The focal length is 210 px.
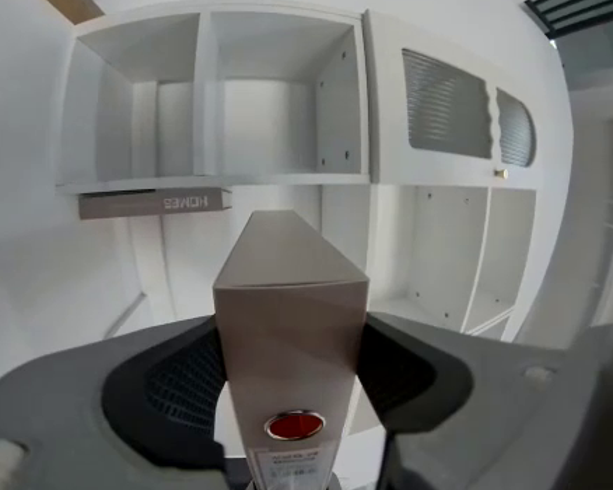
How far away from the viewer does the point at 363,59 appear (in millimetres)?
256

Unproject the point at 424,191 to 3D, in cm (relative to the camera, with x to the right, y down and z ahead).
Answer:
(36.7, -15.7, 59.2)

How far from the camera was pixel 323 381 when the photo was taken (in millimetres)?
94

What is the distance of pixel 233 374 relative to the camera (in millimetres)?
87

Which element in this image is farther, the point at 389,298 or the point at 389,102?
the point at 389,298

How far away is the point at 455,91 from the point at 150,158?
27.93 inches

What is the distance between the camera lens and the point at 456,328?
51.5cm

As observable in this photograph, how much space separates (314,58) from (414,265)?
0.669 meters

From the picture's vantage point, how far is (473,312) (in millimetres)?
589

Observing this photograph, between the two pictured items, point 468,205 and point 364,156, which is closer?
point 364,156

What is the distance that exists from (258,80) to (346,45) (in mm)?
266

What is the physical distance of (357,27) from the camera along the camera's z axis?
23.6 centimetres

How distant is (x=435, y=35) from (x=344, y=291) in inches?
20.12

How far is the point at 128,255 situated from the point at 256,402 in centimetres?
54.8

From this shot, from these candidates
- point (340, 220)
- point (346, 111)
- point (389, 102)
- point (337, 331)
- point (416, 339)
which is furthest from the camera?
point (340, 220)

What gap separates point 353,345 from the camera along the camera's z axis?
90 mm

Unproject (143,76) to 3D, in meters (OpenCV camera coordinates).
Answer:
(-0.389, -0.386, 0.320)

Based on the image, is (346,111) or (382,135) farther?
(346,111)

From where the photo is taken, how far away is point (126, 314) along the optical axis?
1.353ft

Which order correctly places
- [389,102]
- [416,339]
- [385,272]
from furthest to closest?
[385,272]
[389,102]
[416,339]

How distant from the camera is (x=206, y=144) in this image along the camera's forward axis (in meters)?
0.262

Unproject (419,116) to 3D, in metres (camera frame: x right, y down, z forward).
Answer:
(0.196, -0.212, 0.295)

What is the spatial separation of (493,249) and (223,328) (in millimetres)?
931
